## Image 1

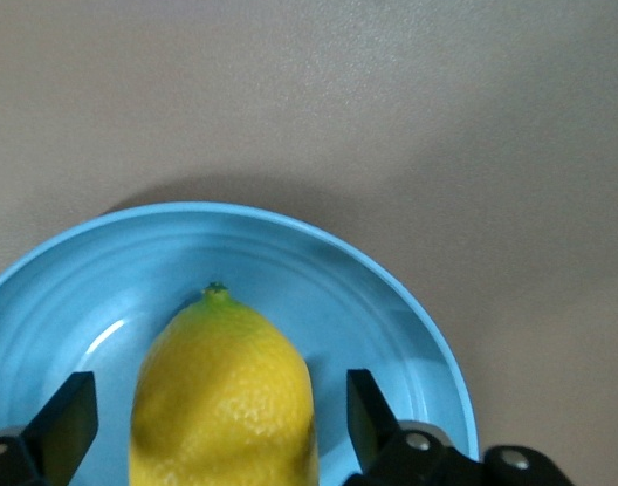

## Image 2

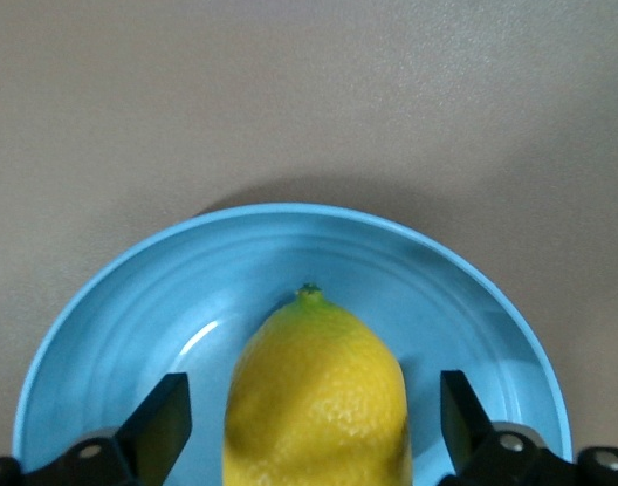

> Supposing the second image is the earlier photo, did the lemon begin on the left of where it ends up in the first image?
no
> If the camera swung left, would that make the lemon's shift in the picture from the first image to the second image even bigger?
yes
